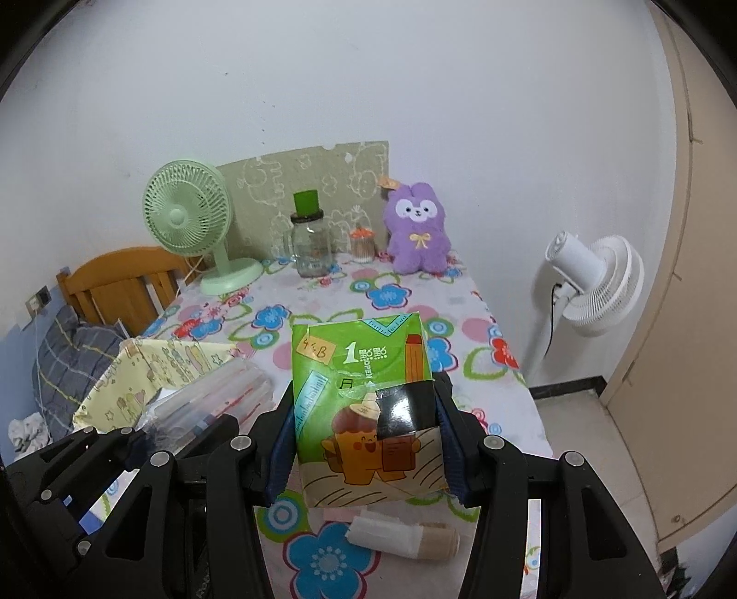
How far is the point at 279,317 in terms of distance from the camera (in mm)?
496

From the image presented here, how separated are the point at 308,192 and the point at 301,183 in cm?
13.2

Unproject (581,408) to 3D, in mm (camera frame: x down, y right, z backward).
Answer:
(434, 1010, -1000)

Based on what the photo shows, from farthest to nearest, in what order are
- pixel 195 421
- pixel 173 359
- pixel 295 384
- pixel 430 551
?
pixel 173 359
pixel 430 551
pixel 195 421
pixel 295 384

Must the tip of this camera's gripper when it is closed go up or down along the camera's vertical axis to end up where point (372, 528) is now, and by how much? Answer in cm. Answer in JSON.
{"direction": "down", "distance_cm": 14.1}

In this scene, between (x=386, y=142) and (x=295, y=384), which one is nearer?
(x=295, y=384)

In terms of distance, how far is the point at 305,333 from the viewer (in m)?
0.108

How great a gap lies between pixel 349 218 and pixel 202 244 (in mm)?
360

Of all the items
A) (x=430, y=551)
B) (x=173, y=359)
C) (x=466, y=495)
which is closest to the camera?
(x=466, y=495)

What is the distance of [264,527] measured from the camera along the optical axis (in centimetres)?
20.0

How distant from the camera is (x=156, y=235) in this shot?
1.572 ft

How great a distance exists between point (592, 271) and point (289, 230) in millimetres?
780

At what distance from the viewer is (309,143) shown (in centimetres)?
57.7

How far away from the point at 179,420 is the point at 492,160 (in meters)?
0.757

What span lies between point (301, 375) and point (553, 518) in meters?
0.096

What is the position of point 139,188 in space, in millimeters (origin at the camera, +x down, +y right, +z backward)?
(-391, -695, -597)

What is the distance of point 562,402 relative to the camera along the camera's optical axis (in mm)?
1050

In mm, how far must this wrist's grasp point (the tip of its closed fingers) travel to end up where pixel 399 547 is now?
161

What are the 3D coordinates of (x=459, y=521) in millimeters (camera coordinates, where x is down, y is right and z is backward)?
(186, 85, -196)

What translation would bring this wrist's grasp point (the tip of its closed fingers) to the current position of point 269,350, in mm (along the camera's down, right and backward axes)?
(18, -150, -291)

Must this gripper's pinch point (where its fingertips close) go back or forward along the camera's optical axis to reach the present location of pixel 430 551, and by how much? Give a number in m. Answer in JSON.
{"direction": "forward", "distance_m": 0.038}

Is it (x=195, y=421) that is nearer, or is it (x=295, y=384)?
(x=295, y=384)

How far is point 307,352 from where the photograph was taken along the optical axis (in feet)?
0.341

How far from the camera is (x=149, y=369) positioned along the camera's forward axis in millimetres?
317

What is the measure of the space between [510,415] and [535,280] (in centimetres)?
62.4

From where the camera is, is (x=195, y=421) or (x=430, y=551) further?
(x=430, y=551)

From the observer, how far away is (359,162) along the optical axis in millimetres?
605
